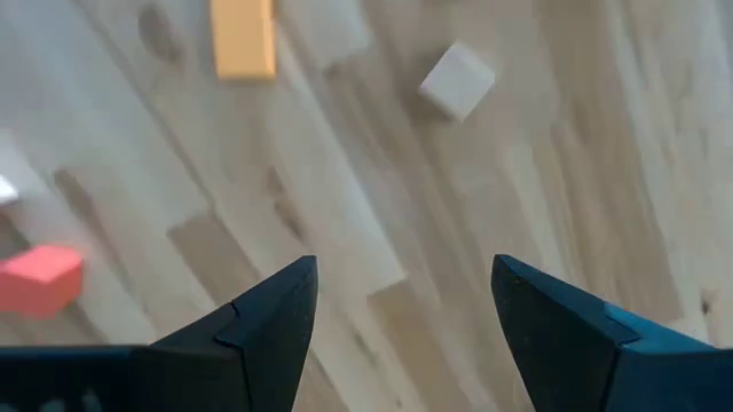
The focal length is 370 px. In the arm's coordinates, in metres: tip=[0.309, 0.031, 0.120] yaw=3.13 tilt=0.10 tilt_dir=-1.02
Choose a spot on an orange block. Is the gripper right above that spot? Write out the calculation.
Orange block: at (41, 274)
Going straight down, the gripper lands at: (401, 180)
Offset right in the picture ≈ -0.222 m
Offset up in the picture ≈ -0.056 m
Picture right, in the arm's axes = (cos(yaw), sin(yaw)) = (cos(3.13), sin(3.13)) = (-1.000, 0.012)
Picture up, in the arm's axes = (-sin(yaw), cos(yaw)) = (-0.012, -1.000)
Move = offset right × picture right + offset up × picture up = -0.222 × (-1.000, 0.012) + (-0.056) × (-0.012, -1.000) = (0.223, 0.053) m
Target = tip + move = (0.309, 0.031) + (0.223, 0.053) = (0.532, 0.084) m
Distance to move = √(0.223² + 0.053²) = 0.229 m
Lined up (within 0.02 m)? 0.229 ≥ 0.02, so no
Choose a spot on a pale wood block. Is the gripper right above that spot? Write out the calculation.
Pale wood block: at (456, 85)
Going straight down, the gripper lands at: (401, 180)
Offset right in the picture ≈ 0.028 m
Offset up in the picture ≈ 0.056 m
Picture right, in the arm's axes = (cos(yaw), sin(yaw)) = (cos(3.13), sin(3.13)) = (-1.000, 0.012)
Picture up, in the arm's axes = (-sin(yaw), cos(yaw)) = (-0.012, -1.000)
Move = offset right × picture right + offset up × picture up = 0.028 × (-1.000, 0.012) + 0.056 × (-0.012, -1.000) = (-0.029, -0.056) m
Target = tip + move = (0.309, 0.031) + (-0.029, -0.056) = (0.280, -0.025) m
Distance to move = √((-0.029)² + (-0.056)²) = 0.063 m
Lined up (within 0.02 m)? 0.063 ≥ 0.02, so no
